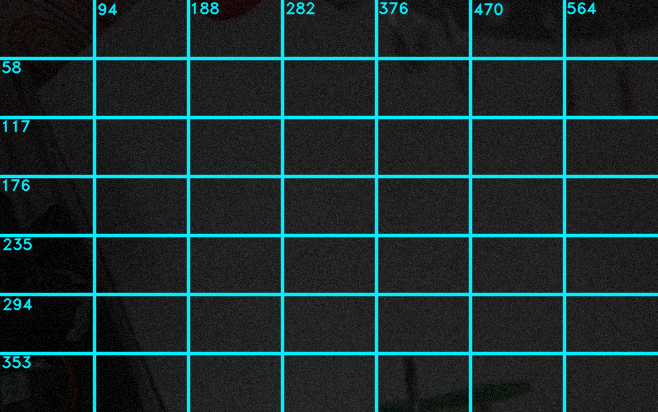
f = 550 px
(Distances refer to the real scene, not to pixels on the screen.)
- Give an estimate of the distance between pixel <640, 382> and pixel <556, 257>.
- 80 mm
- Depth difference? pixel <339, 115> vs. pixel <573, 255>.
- 116 mm
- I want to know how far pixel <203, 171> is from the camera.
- 489 mm
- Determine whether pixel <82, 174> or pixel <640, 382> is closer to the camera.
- pixel <640, 382>
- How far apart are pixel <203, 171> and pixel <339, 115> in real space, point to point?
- 126 mm
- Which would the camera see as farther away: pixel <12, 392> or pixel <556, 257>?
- pixel <12, 392>
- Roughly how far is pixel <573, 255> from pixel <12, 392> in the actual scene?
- 415 mm
